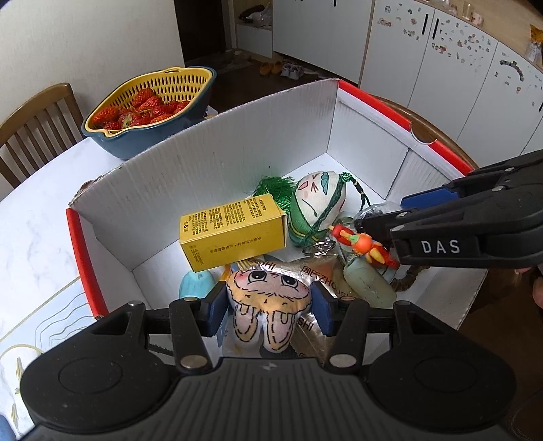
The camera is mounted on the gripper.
If one arm comes in from the left edge of the photo and another from the right, which arm is nearer to the white box at pixel x=123, y=221, left or right?
left
If I poke the white box at pixel x=123, y=221 on its left side, will it slide toward the centre of the photo?
yes
